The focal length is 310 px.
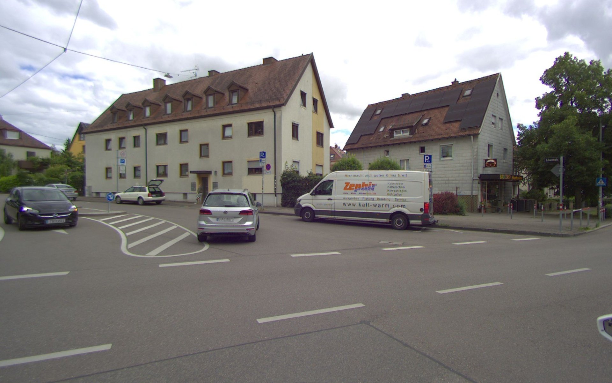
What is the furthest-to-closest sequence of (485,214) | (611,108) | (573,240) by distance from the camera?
(611,108), (485,214), (573,240)

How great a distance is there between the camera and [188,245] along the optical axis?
27.8ft

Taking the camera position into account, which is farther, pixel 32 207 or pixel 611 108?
pixel 611 108

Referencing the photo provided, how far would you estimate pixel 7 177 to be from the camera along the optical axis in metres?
39.0

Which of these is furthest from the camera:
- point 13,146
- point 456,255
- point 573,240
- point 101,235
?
point 13,146

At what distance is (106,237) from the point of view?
9431 mm

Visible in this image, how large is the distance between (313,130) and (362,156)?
957cm

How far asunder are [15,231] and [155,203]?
12.6m

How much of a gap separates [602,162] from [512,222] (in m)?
16.6

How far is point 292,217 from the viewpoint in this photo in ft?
52.7

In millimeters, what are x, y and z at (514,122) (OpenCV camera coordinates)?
(19214, -6430, 29268)

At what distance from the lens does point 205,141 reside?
25.5 meters

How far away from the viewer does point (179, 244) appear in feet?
28.3

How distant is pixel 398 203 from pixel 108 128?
3021cm

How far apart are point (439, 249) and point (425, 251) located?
694 millimetres

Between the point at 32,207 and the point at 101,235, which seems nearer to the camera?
the point at 101,235

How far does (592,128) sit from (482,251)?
25.6m

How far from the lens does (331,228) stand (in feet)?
41.7

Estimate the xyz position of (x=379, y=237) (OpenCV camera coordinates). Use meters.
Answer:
(2.45, 1.44, 10.76)

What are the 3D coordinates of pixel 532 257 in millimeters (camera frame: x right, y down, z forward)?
(5491, 1501, 7701)

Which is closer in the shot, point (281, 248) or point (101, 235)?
point (281, 248)

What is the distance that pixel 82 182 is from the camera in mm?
34200

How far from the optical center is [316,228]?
12468mm
